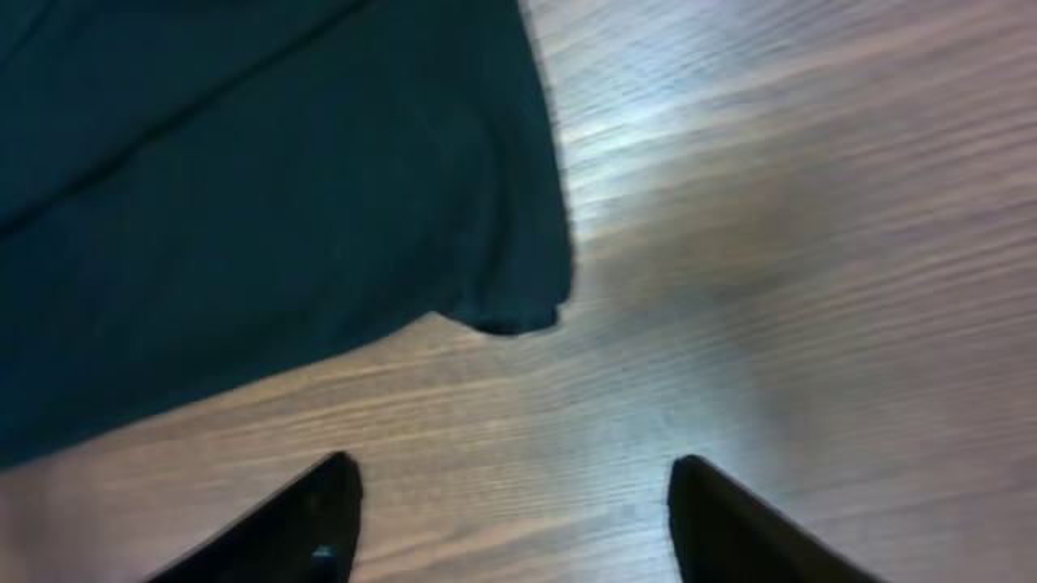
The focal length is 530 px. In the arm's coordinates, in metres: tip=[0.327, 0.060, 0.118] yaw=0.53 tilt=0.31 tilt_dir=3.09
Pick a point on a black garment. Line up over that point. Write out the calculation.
Black garment: pixel (279, 175)
Spot straight below the gripper: (597, 296)
Error right in the picture ≈ -0.146 m
Error up in the picture ≈ 0.046 m
Picture right, in the arm's axes = (cos(yaw), sin(yaw)) = (cos(0.53), sin(0.53)) = (0.863, 0.506)
Picture up, in the arm's axes = (-sin(yaw), cos(yaw)) = (-0.506, 0.863)
Move = error right × picture right + error up × picture up = -0.146 × (0.863, 0.506) + 0.046 × (-0.506, 0.863) = (-0.149, -0.034) m
New position = tip + move = (0.327, 0.060) + (-0.149, -0.034) = (0.178, 0.026) m
Distance to move = √((-0.149)² + (-0.034)²) = 0.153 m
Lined up before the move (within 0.02 m)? 0.153 ≥ 0.02, so no
